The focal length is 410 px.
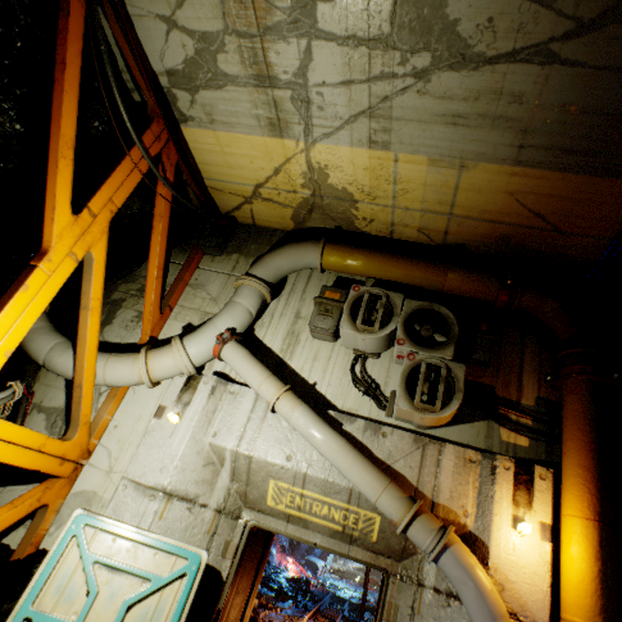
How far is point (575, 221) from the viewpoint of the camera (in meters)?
5.45

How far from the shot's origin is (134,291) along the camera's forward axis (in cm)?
755

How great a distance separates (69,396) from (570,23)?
314 inches

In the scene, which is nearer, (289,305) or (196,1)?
(196,1)

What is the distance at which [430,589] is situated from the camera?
4.82 m

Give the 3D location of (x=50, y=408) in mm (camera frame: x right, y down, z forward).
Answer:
(-4028, 1494, 6616)

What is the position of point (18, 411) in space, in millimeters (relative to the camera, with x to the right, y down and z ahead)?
(-4145, 1404, 6079)

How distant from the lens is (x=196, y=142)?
6.48 m

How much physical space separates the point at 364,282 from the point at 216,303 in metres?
2.60

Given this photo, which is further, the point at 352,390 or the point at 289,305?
the point at 289,305

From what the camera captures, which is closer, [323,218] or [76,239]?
[76,239]

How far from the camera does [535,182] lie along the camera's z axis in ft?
16.8

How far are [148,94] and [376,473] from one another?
19.1 ft

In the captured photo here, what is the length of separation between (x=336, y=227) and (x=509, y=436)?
4217mm

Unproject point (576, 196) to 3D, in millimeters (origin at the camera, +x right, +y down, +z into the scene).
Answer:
(3438, -1482, 5112)

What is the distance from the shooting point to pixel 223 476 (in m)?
5.75

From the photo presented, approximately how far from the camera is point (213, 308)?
7.15 m

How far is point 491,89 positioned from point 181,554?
626cm

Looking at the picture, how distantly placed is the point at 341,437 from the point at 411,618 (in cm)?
209

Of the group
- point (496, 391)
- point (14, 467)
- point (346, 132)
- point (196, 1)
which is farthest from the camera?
point (14, 467)

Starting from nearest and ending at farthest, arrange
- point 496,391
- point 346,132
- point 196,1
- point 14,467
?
point 196,1, point 346,132, point 496,391, point 14,467

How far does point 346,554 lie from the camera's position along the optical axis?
5346 mm

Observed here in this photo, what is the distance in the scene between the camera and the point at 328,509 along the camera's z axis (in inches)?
212
